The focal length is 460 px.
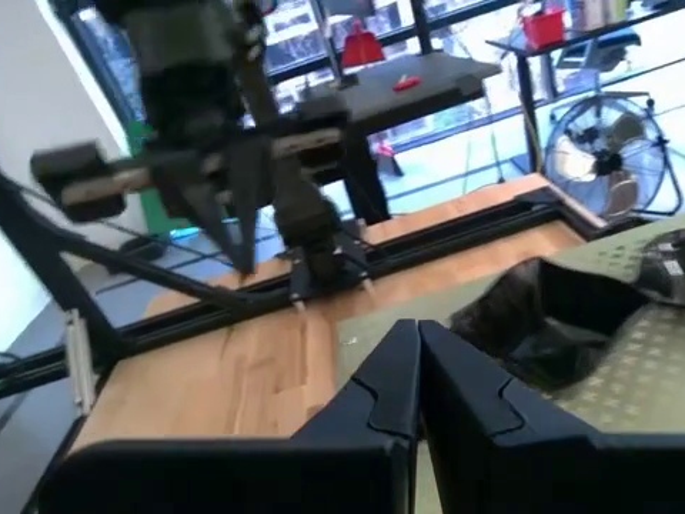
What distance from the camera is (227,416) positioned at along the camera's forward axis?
564 mm

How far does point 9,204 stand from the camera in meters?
0.633

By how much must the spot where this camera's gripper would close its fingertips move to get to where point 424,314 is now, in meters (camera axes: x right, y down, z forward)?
(0.045, 0.026, 0.247)

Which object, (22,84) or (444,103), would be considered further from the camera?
(22,84)

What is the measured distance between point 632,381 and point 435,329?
0.692 feet

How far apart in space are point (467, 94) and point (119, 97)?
313.1 cm

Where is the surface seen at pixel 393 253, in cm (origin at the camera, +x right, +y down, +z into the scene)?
(8.4, -0.6, 75.0)

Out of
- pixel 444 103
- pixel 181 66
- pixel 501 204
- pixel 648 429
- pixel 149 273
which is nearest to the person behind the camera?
pixel 648 429

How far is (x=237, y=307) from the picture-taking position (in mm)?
728

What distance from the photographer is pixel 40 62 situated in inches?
123.77

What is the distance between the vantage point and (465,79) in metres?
1.041

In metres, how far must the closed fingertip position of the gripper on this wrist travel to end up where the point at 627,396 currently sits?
0.197

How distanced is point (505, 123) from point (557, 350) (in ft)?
11.574

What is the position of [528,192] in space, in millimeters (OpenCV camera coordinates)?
(314, -109, 755)

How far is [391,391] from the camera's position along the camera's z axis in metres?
0.069

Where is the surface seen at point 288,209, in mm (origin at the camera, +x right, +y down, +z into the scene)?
(-72, -66, 648)

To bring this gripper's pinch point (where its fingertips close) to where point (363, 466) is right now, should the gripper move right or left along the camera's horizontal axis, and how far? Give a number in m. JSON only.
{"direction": "left", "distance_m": 0.018}

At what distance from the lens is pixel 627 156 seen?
6.279ft

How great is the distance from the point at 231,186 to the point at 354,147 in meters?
0.864

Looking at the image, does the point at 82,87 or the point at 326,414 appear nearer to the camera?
the point at 326,414

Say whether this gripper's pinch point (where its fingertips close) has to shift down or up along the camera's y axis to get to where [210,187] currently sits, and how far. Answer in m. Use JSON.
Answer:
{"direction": "up", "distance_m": 0.060}

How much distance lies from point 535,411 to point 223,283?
2.764 feet

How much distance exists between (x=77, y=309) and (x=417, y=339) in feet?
2.437

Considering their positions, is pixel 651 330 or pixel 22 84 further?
pixel 22 84

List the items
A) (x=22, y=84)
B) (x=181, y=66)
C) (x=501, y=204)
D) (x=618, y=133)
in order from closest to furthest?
1. (x=181, y=66)
2. (x=501, y=204)
3. (x=618, y=133)
4. (x=22, y=84)

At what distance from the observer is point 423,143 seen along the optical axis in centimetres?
363.2

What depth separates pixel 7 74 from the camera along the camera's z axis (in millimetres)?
3072
